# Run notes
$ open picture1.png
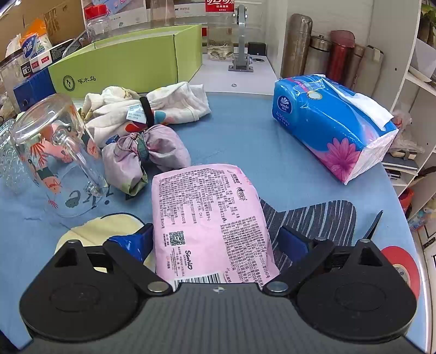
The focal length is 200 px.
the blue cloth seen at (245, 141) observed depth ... 0.222m
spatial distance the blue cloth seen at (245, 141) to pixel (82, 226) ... 0.189m
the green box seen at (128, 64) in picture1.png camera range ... 0.241m
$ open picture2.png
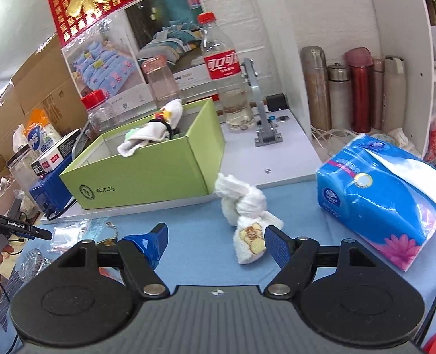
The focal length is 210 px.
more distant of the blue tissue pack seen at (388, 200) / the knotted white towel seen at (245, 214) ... the knotted white towel
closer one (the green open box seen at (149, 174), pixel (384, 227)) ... pixel (384, 227)
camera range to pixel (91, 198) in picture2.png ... 0.326m
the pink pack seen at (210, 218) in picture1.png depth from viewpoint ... 0.120m
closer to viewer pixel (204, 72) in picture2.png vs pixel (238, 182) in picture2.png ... pixel (238, 182) in picture2.png
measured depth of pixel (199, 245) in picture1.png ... 0.110m
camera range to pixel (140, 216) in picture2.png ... 0.310m
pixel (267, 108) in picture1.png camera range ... 0.263m
